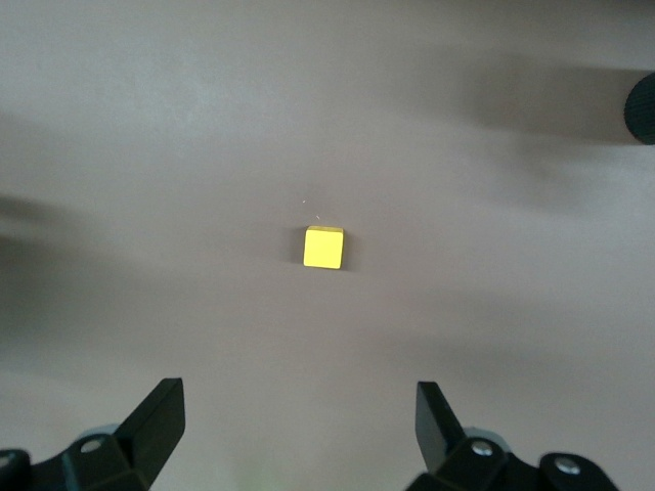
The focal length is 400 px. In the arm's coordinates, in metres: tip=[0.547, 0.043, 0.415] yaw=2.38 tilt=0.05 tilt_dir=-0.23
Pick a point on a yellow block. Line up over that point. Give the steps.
Yellow block: at (323, 240)
Spot straight below the gripper: (332, 252)
Offset right in the picture ≈ -0.012 m
Offset up in the picture ≈ 0.015 m
Picture right, in the arm's axes = (cos(yaw), sin(yaw)) = (cos(2.38), sin(2.38)) = (-0.724, 0.690)
Picture up, in the arm's axes = (-sin(yaw), cos(yaw)) = (-0.690, -0.724)
Move = offset right * picture right + offset up * picture up = -0.012 * (-0.724, 0.690) + 0.015 * (-0.690, -0.724) = (-0.002, -0.019) m
Target = tip + move = (0.547, 0.043) + (-0.002, -0.019) = (0.545, 0.024) m
Distance to move = sqrt((-0.002)^2 + (-0.019)^2) = 0.019 m
Already lined up (within 0.02 m)? 0.019 < 0.02, so yes
